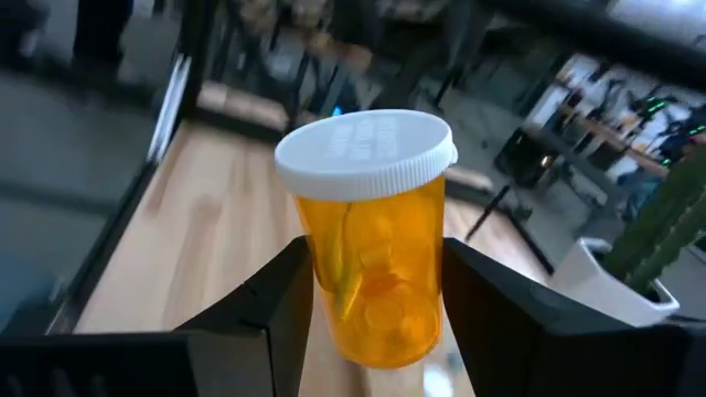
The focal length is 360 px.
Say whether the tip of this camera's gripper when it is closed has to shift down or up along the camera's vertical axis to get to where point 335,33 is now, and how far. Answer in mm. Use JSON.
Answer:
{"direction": "up", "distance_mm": 133}

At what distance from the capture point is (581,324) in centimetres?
6.0

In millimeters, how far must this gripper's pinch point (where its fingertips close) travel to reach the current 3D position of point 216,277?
335

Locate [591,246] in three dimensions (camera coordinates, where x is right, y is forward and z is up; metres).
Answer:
(0.373, 0.549, -0.078)

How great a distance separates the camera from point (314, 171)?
7.5cm

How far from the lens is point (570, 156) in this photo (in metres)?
3.421

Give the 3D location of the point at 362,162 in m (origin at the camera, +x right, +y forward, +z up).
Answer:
(0.003, 0.075, 0.007)

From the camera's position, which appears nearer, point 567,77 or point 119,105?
point 119,105

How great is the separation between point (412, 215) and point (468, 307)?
3.0 centimetres

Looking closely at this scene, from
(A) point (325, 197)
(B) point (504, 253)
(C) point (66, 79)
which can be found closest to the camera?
(A) point (325, 197)

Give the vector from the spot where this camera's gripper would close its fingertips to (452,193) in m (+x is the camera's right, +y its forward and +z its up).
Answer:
(0.216, 0.681, 0.023)

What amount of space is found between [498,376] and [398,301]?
0.087ft

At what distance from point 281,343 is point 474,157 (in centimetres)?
390.3

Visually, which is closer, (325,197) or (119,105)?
(325,197)

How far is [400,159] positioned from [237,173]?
0.524 m

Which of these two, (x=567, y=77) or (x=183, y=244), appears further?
(x=567, y=77)

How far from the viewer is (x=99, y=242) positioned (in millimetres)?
372

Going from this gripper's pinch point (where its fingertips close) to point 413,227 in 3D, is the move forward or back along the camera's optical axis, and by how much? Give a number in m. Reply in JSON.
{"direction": "back", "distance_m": 0.028}

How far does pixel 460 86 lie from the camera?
199.55 inches

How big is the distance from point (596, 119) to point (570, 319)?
4.157 m

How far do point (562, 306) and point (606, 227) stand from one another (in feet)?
12.588

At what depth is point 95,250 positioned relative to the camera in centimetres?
36.3

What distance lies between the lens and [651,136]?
307.8cm

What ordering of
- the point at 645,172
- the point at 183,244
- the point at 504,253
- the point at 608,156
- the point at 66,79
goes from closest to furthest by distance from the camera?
1. the point at 183,244
2. the point at 66,79
3. the point at 504,253
4. the point at 645,172
5. the point at 608,156

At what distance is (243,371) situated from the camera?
4.8 centimetres

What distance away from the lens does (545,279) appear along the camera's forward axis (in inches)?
26.95

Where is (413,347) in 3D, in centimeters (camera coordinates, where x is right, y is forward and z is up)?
(1.7, 9.4, -4.0)
